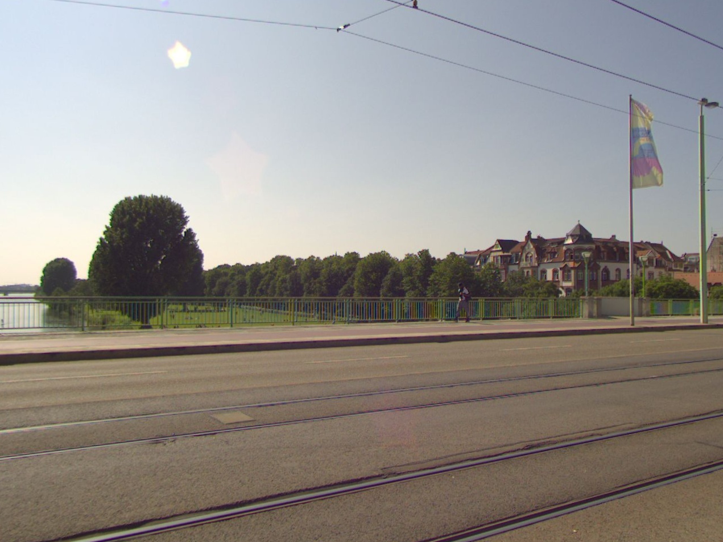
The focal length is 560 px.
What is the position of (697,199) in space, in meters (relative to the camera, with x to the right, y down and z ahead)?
(16.80, -3.42, 28.97)

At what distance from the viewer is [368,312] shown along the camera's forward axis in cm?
2354

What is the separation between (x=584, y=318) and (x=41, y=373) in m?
22.9

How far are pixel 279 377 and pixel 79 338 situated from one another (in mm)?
7606

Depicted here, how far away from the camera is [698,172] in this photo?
29025 millimetres

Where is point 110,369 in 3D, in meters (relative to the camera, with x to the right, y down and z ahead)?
(-4.63, 1.74, 10.08)

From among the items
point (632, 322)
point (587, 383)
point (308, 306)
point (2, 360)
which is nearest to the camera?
point (587, 383)

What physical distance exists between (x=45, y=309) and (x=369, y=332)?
10.0m

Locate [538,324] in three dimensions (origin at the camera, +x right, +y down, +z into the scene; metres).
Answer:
(6.77, 1.98, 21.77)

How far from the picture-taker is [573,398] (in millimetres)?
7207

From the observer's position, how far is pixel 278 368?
10219mm

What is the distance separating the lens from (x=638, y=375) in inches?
369

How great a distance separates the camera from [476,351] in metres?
13.5

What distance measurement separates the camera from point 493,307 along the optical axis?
2755 centimetres

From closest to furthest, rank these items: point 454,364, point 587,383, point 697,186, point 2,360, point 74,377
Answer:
point 587,383, point 74,377, point 454,364, point 2,360, point 697,186

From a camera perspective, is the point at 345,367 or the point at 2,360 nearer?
the point at 345,367

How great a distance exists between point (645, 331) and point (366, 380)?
55.0 feet

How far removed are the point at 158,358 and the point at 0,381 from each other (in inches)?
138

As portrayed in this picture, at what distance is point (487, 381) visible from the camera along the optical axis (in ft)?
27.7

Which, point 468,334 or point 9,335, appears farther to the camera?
point 468,334

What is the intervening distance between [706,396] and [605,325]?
17074 millimetres

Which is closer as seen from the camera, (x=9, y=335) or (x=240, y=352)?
(x=240, y=352)

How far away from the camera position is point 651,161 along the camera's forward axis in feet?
83.1
